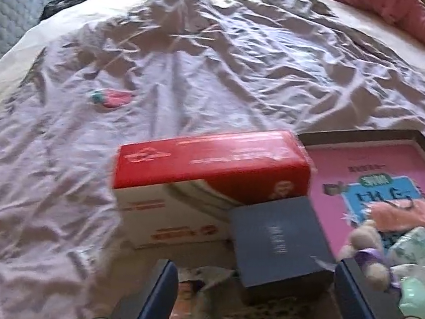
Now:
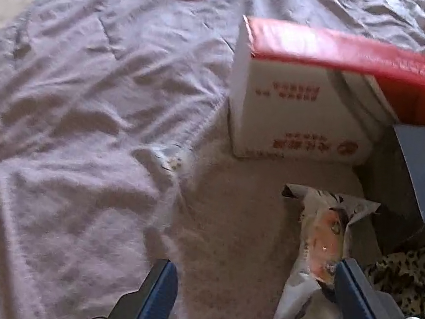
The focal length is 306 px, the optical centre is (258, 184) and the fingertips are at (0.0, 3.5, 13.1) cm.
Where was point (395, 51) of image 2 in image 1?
[235, 143]
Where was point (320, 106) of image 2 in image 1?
[170, 209]
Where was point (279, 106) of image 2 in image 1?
[142, 215]
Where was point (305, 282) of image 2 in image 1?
out of view
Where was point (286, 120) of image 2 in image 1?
[152, 222]
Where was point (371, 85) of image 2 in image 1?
[200, 187]
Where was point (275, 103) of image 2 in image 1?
[138, 213]
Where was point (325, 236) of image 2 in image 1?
[177, 302]
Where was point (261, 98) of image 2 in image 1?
[128, 212]
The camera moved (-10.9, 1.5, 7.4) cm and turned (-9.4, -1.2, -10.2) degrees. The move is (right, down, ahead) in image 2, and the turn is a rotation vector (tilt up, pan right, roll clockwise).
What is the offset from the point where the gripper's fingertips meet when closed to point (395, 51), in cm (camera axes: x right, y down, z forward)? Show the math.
In image 1: (235, 143)
Lens distortion: too large to triangulate
Depth ≈ 20.2 cm
Right of the camera ≈ 10.6 cm
Down from the camera ≈ -10.2 cm
From the fingertips = (right, down, depth) - fingertips = (10.6, -10.2, 20.2) - (0.0, 3.5, 13.1) = (10.6, -13.7, 7.1) cm
Between the fingers? no
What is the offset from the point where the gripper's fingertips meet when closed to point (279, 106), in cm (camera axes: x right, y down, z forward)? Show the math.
In image 1: (142, 215)
Lens distortion: too large to triangulate
Depth ≈ 18.1 cm
Right of the camera = (x - centre x) * depth / focal length = (279 - 258) * 18.1 / 306 = 1.2 cm
Down from the camera = (y - centre y) * depth / focal length = (106 - 184) * 18.1 / 306 = -4.6 cm
From the fingertips = (right, down, depth) - fingertips = (1.2, -4.6, 18.1) - (0.0, 3.5, 13.1) = (1.2, -8.1, 5.0) cm
Between the fingers? no
